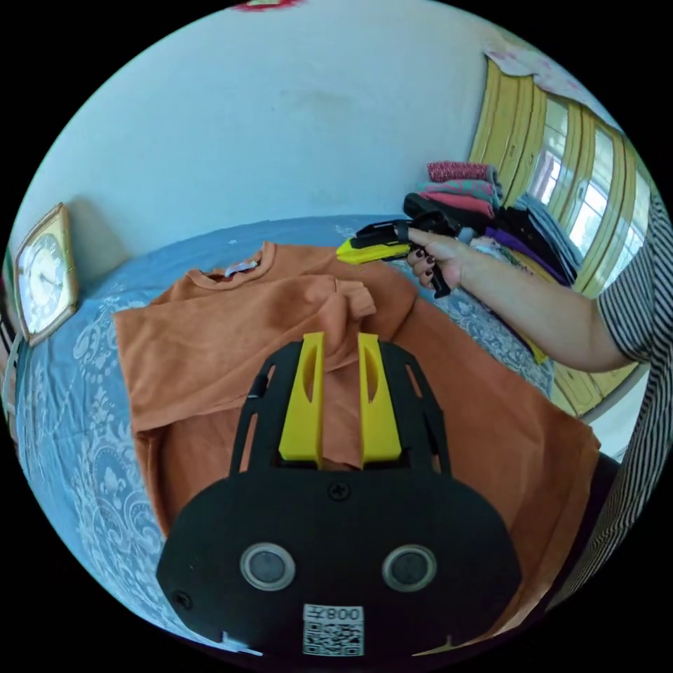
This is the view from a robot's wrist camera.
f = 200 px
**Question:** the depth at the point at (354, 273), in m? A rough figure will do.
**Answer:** approximately 0.48 m

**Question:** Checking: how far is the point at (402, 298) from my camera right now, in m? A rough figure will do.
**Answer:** approximately 0.44 m

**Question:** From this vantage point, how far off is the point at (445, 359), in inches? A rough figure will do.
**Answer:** approximately 14 in

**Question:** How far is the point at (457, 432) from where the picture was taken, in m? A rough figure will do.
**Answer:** approximately 0.26 m

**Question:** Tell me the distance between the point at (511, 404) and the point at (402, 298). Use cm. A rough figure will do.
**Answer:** approximately 34 cm

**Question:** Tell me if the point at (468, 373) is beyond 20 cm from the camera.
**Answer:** yes

